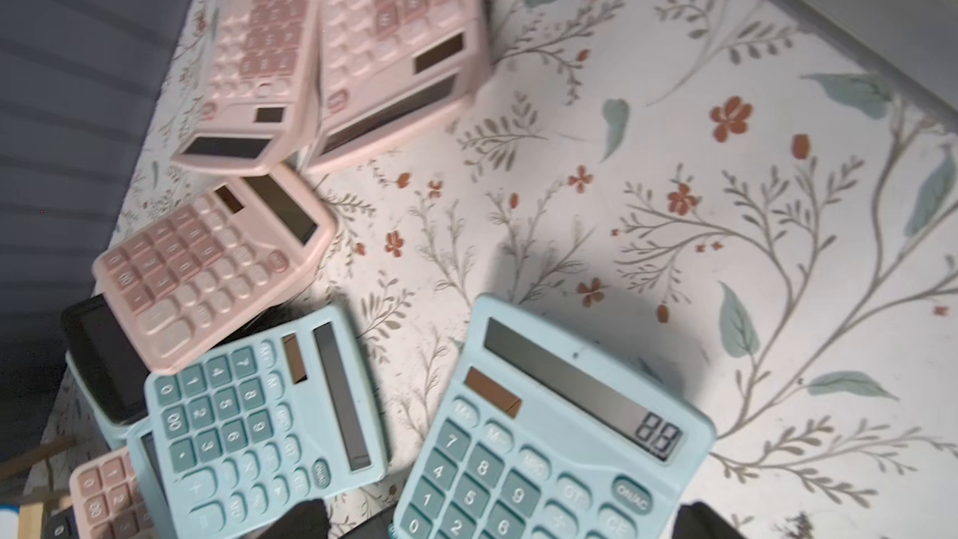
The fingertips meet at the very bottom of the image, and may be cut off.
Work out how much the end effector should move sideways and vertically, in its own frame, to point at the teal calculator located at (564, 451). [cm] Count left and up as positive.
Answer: -2.8, -5.5
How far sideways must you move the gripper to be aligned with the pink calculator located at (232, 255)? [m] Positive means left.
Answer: +0.203
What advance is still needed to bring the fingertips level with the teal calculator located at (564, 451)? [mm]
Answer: 74
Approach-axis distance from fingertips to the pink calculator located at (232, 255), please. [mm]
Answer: 203
